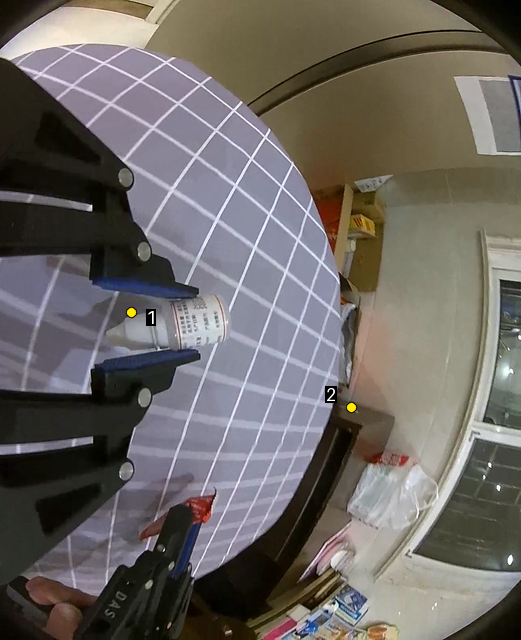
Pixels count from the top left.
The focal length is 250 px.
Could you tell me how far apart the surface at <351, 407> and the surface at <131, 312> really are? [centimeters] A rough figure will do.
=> 85 centimetres
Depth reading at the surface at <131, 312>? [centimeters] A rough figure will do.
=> 13 centimetres
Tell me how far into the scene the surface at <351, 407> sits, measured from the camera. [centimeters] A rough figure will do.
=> 80 centimetres
